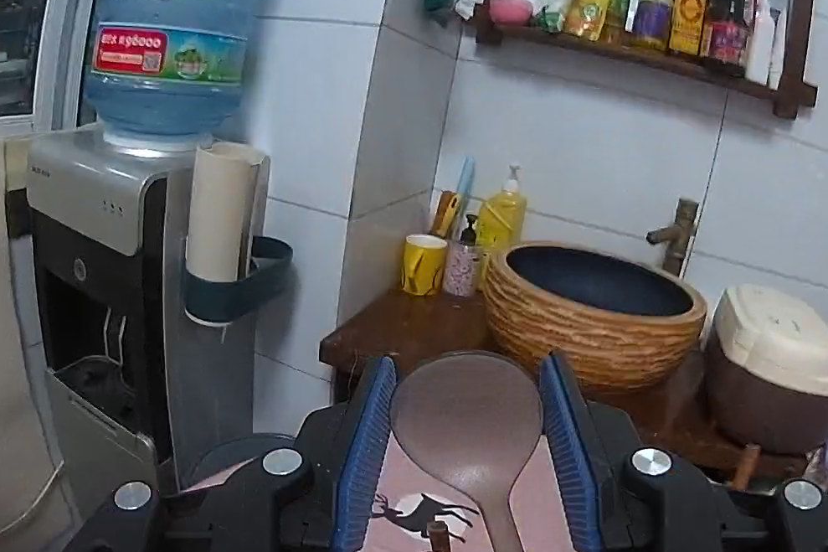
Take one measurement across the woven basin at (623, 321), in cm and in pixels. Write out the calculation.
True size ≈ 33.5 cm
Opposite edges: (483, 283), (687, 350)
Size in the image = sqrt((687 - 483)^2 + (350 - 283)^2) = 215 px
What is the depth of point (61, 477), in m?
0.714
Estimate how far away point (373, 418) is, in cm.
9.7
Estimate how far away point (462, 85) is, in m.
1.091
